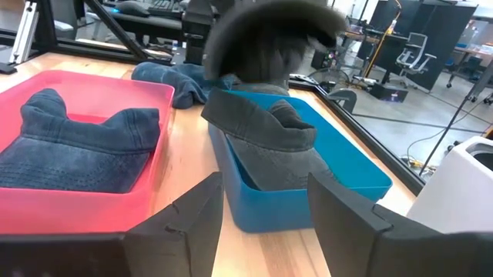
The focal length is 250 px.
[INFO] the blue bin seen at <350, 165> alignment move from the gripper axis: Right: 13.6 centimetres, down: 9.8 centimetres
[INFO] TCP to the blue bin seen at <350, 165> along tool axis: 21.5 centimetres
